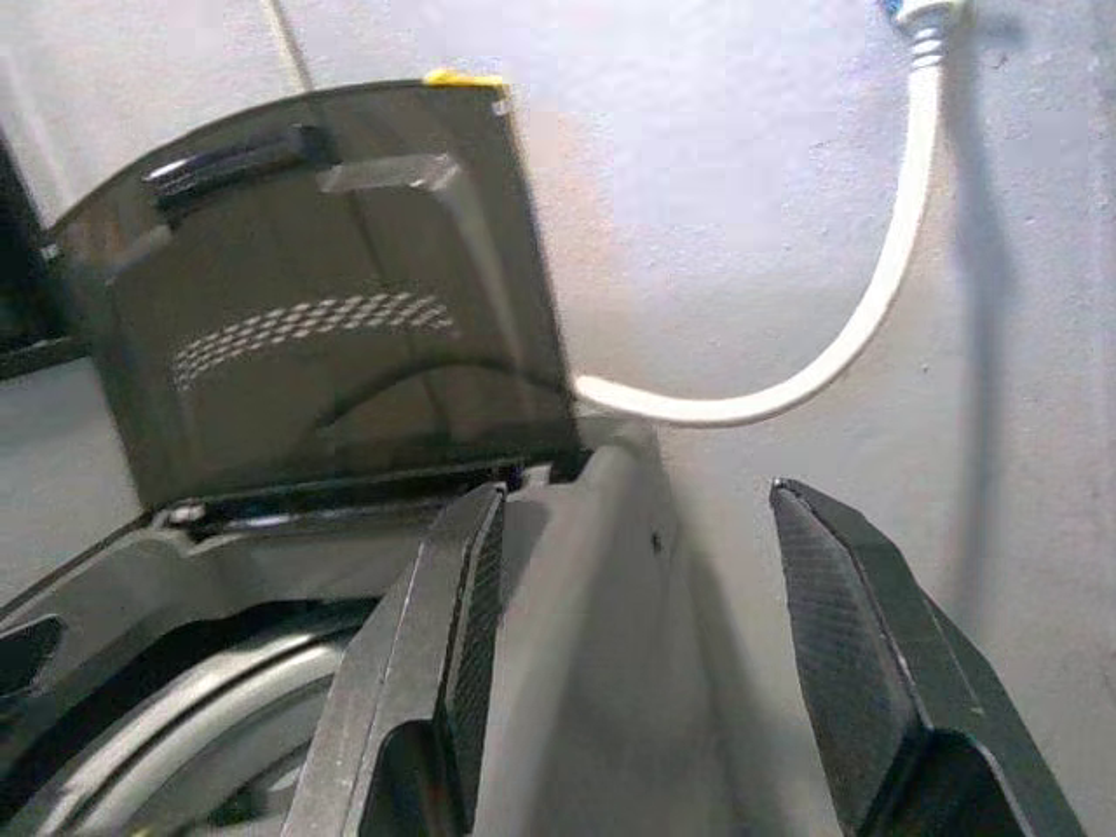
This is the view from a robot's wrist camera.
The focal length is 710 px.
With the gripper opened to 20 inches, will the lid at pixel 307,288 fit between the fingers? Yep.
